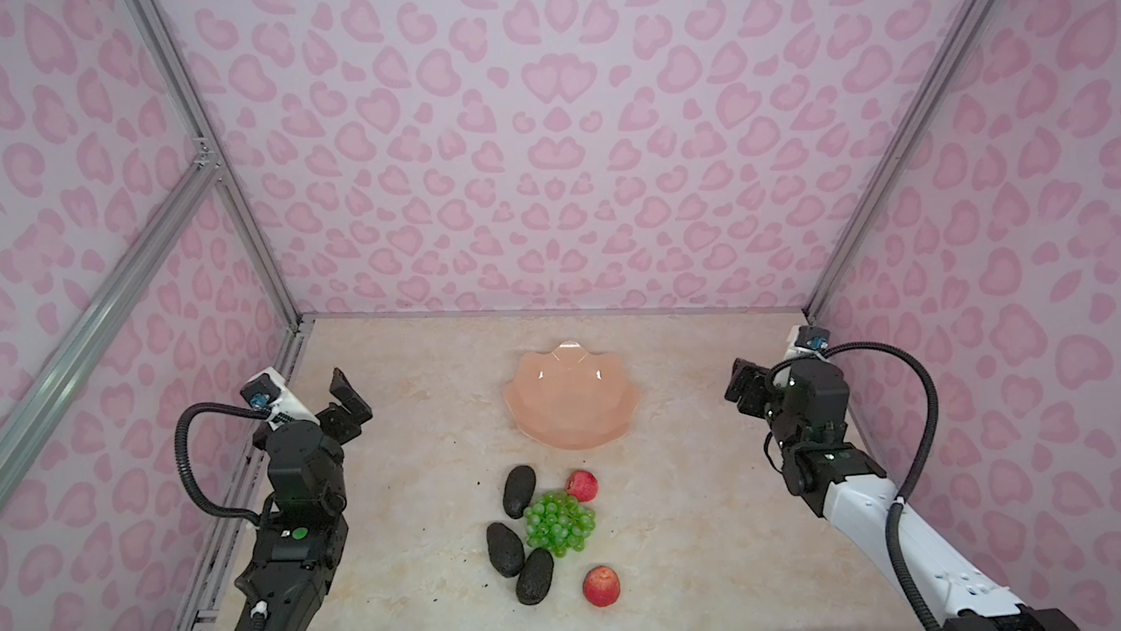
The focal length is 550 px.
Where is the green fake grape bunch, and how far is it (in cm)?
(556, 522), 86.0 cm
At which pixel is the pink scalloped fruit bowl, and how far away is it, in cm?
(568, 396), 105.3 cm
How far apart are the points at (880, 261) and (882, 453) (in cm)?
36.9
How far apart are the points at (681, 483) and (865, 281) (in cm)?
56.7
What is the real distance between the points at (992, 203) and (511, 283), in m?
0.828
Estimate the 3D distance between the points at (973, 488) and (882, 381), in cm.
26.1
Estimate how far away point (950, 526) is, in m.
0.889
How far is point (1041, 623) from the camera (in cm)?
41.3
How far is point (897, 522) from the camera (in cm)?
50.8
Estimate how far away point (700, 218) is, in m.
1.085
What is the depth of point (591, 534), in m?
0.886
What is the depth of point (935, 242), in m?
0.916
